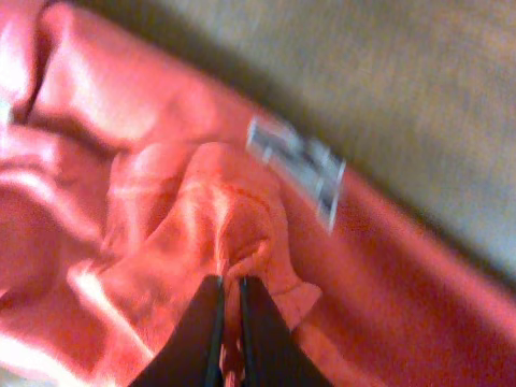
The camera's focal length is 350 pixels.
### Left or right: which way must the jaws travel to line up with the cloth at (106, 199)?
left

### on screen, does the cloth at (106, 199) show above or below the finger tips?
above

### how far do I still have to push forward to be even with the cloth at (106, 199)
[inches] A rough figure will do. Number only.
2

